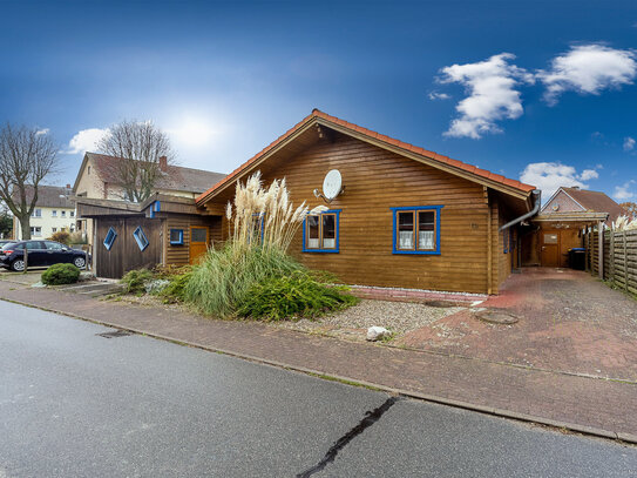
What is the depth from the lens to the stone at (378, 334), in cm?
566.4
